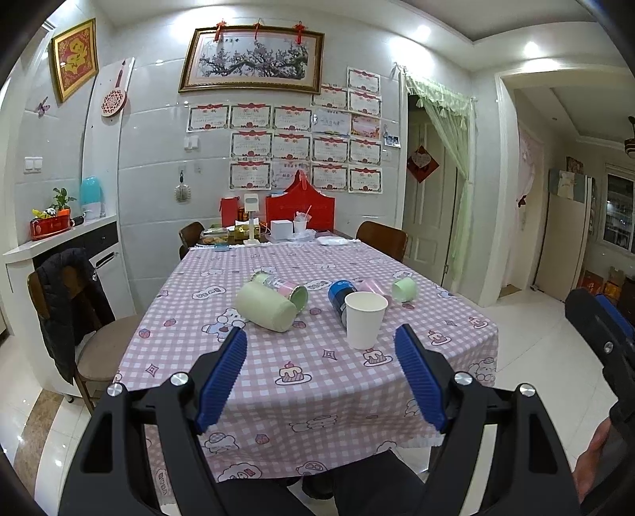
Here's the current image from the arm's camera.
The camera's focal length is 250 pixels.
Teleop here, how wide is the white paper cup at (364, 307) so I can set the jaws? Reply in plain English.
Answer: The white paper cup at (364, 307) measures 0.061 m across.
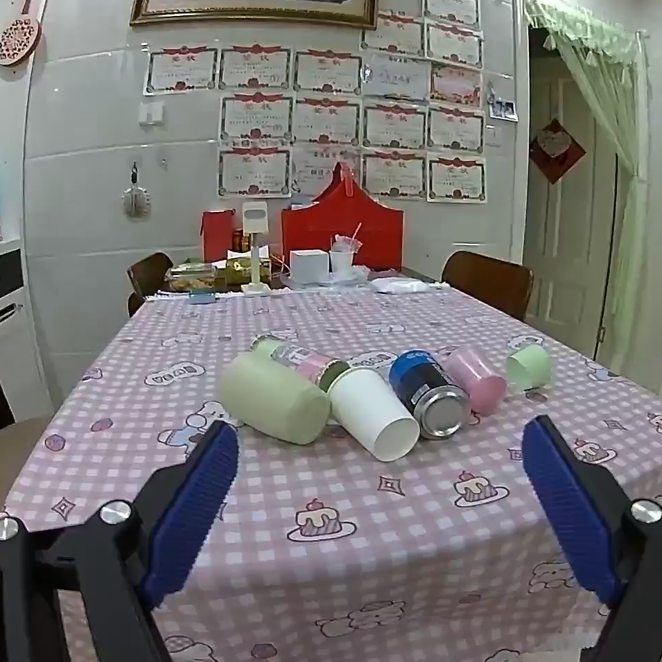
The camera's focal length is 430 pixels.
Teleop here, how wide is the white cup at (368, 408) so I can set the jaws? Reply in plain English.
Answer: The white cup at (368, 408) measures 0.059 m across.
